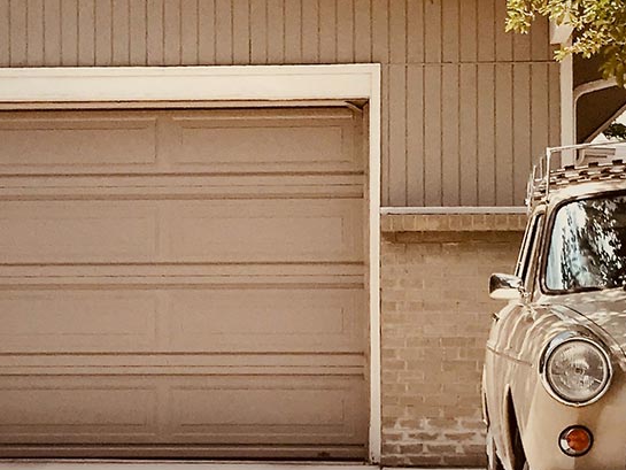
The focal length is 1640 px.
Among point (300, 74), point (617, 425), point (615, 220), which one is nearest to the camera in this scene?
point (617, 425)

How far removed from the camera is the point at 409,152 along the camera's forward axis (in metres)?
11.5

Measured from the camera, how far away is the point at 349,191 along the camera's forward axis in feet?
38.7

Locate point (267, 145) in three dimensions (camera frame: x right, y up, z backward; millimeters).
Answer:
(-335, 648, -11825)

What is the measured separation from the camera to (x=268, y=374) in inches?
462

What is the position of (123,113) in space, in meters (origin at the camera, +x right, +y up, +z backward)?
(-1.38, 0.89, -11.86)

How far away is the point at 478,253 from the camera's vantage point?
37.1ft

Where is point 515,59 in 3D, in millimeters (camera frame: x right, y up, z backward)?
(1409, 1229, -11492)

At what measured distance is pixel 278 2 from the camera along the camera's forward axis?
1163 centimetres

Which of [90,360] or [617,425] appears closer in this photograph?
[617,425]

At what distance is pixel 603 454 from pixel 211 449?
20.6 ft

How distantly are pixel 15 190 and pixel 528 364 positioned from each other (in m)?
6.50

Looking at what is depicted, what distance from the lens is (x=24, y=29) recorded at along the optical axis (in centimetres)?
1167

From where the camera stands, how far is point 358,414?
1173cm

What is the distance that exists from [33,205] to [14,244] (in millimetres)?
318

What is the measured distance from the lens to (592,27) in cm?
980

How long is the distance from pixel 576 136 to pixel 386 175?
1841 mm

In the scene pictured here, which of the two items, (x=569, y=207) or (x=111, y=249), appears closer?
(x=569, y=207)

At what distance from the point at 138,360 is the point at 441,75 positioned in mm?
2969

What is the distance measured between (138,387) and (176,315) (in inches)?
23.1

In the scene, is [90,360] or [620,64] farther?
[90,360]

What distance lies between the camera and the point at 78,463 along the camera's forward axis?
37.7 feet

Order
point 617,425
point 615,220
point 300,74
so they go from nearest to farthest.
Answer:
point 617,425 < point 615,220 < point 300,74
